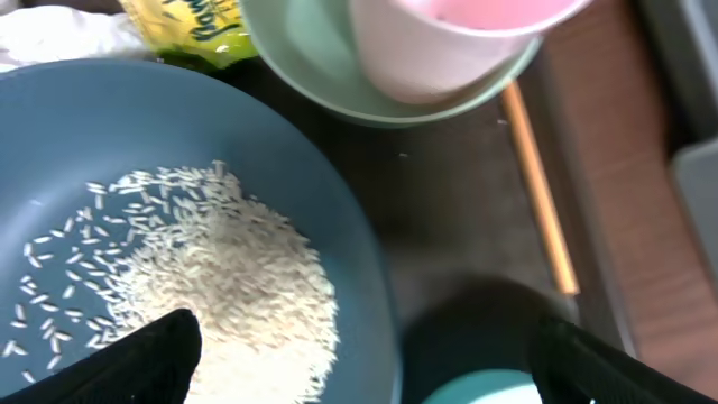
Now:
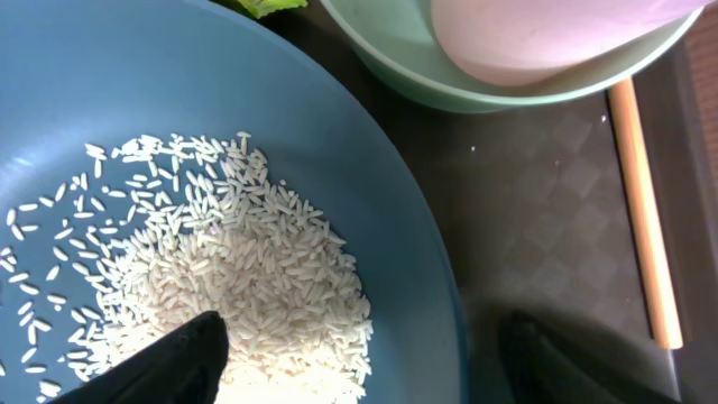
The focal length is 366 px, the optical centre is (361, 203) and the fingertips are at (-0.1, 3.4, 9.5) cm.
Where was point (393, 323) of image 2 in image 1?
[350, 297]
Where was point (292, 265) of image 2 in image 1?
[267, 262]
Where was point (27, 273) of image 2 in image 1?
[46, 294]
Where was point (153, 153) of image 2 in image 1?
[143, 184]
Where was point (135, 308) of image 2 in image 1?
[141, 312]
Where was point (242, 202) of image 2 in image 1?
[222, 216]
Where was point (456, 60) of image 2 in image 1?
[381, 90]
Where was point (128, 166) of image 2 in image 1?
[124, 197]
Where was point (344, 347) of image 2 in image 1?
[315, 322]
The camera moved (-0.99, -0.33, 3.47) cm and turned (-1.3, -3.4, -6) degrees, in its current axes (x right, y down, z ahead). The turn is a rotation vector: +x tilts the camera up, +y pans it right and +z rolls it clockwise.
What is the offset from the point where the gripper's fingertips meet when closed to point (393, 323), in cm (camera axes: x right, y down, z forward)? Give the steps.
Match in image 1: (350, 297)
Lens distortion: small
Without the rotation = (350, 297) rotated by (1.3, 3.4, 6) degrees = (362, 288)
Parallax in y = 288 - 323 = -35 px
Pixels from centre = 288 - 203 = 85 px
Depth = (focal length * move down - pixels from centre * move ahead) / parallax = (366 * (-0.33) - 85 * 3.47) / (-35) = (-120.78 - 294.95) / (-35) = -415.73 / (-35) = 11.9 cm
Right of the camera = (x - centre x) * depth / focal length = (393 - 361) * 11.9 / 366 = 1.0 cm
Down from the camera = (y - centre y) * depth / focal length = (323 - 203) * 11.9 / 366 = 3.9 cm
From the fingertips = (right, down, depth) - fingertips = (1.0, 3.9, 11.9) - (-0.1, 3.4, 9.5) = (1.1, 0.5, 2.4) cm
Between the fingers? no
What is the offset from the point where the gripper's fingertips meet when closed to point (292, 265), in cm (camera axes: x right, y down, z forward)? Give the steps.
Match in image 1: (267, 262)
Lens distortion: small
Without the rotation = (267, 262) rotated by (1.3, 3.4, 6) degrees = (285, 244)
Parallax in y = 244 - 265 = -21 px
Pixels from centre = 244 - 203 = 41 px
Depth = (focal length * move down - pixels from centre * move ahead) / parallax = (366 * (-0.33) - 41 * 3.47) / (-21) = (-120.78 - 142.27) / (-21) = -263.05 / (-21) = 12.5 cm
Right of the camera = (x - centre x) * depth / focal length = (292 - 361) * 12.5 / 366 = -2.4 cm
Down from the camera = (y - centre y) * depth / focal length = (265 - 203) * 12.5 / 366 = 2.1 cm
From the fingertips = (right, down, depth) - fingertips = (-2.4, 2.1, 12.5) - (-0.1, 3.4, 9.5) = (-2.3, -1.3, 3.0) cm
Between the fingers? no
